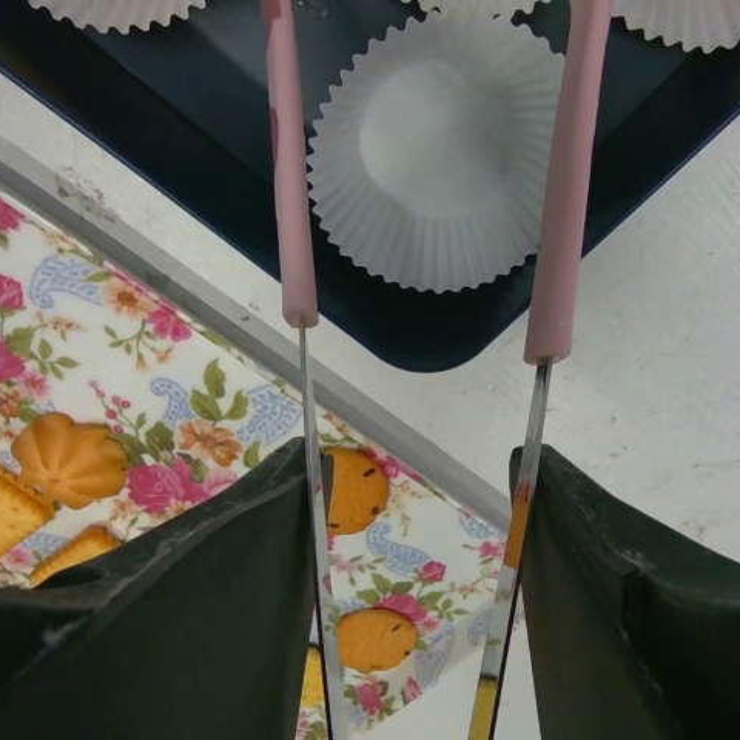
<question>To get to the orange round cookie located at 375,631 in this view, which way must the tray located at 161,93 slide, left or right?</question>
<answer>right</answer>
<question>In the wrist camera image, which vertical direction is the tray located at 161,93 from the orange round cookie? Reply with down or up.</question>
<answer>up</answer>
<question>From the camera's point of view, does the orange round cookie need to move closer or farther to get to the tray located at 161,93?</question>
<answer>closer</answer>
